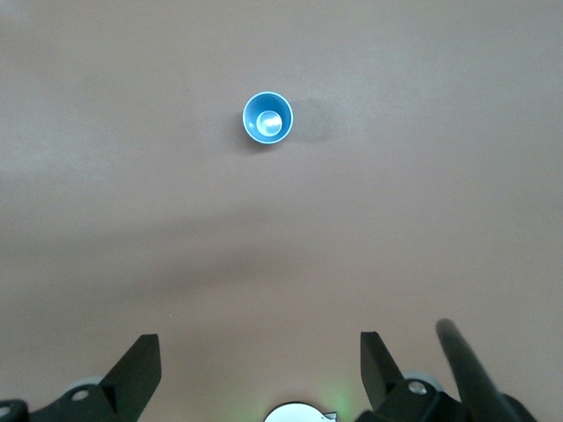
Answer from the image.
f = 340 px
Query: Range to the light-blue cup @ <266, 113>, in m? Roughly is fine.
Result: About 0.61m
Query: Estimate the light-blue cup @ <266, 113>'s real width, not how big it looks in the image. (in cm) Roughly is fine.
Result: About 8cm
